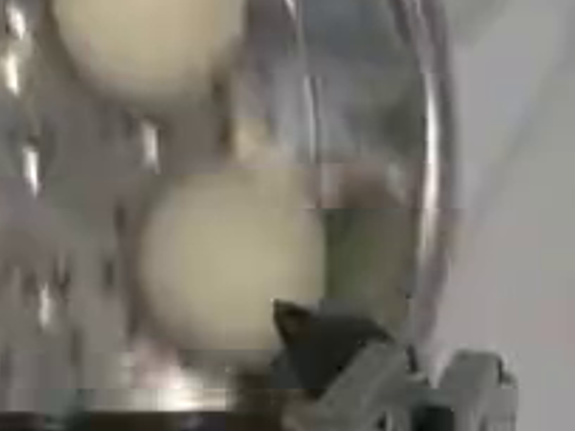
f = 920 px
Question: distance from camera to point (x=69, y=218)? Don't use digits.
Answer: thirty-four centimetres

Question: Which one is farther, camera-wise: point (x=29, y=91) or point (x=308, y=145)?
Answer: point (x=308, y=145)

Question: Judging from the image, how far is point (x=63, y=314) from point (x=145, y=142)? Don't use digits.
Answer: seven centimetres

